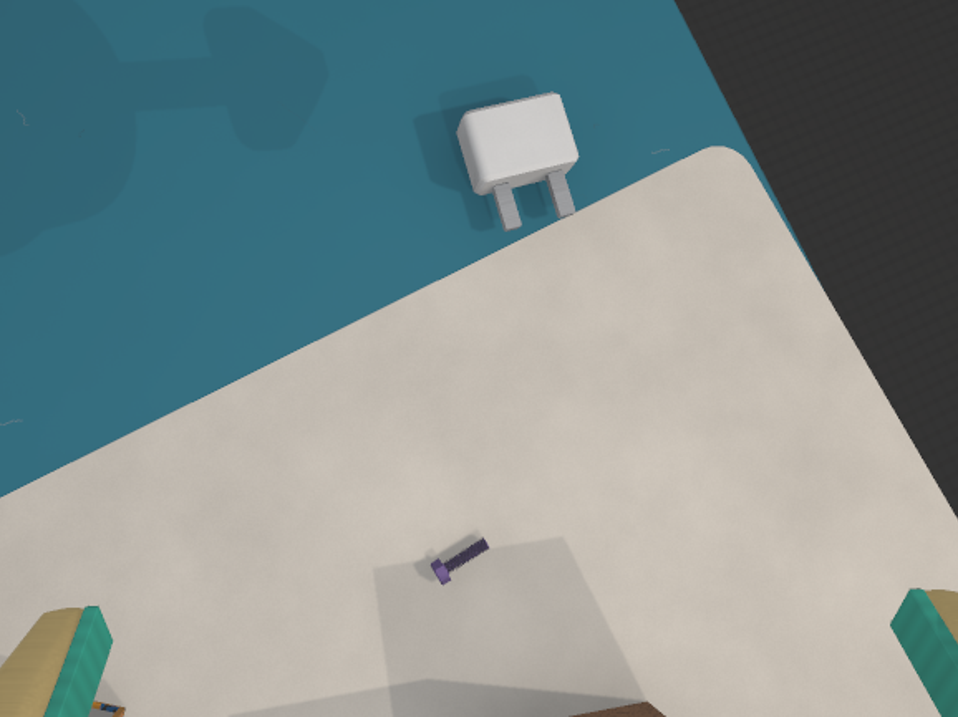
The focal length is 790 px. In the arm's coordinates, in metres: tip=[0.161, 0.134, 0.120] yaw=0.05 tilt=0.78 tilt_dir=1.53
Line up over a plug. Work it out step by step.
Plug: pixel (519, 151)
Where the gripper would land, going straight down: (395, 504)
Offset right in the image ≈ 0.048 m
Offset up in the image ≈ 0.130 m
Image right, in the arm's axes = (cos(yaw), sin(yaw)) = (cos(0.05), sin(0.05)) = (0.999, 0.050)
Image up, in the arm's axes = (-sin(yaw), cos(yaw)) = (-0.050, 0.999)
Move = offset right × image right + offset up × image up = 0.048 × (0.999, 0.050) + 0.130 × (-0.050, 0.999) = (0.041, 0.132) m
Goal = tip + move = (0.161, 0.134) + (0.041, 0.132) = (0.202, 0.266) m
Length of the move = √(0.041² + 0.132²) = 0.138 m
Lined up to begin with (within 0.02 m)? 0.138 ≥ 0.02, so no
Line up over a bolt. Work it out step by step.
Bolt: pixel (458, 560)
Where the gripper would land, going straight down: (395, 504)
Offset right in the image ≈ 0.022 m
Offset up in the image ≈ -0.020 m
Image right, in the arm's axes = (cos(yaw), sin(yaw)) = (cos(0.05), sin(0.05)) = (0.999, 0.050)
Image up, in the arm's axes = (-sin(yaw), cos(yaw)) = (-0.050, 0.999)
Move = offset right × image right + offset up × image up = 0.022 × (0.999, 0.050) + (-0.020) × (-0.050, 0.999) = (0.023, -0.019) m
Goal = tip + move = (0.161, 0.134) + (0.023, -0.019) = (0.184, 0.115) m
Length of the move = √(0.023² + (-0.019)²) = 0.030 m
Lined up to begin with (within 0.02 m)? 0.030 ≥ 0.02, so no
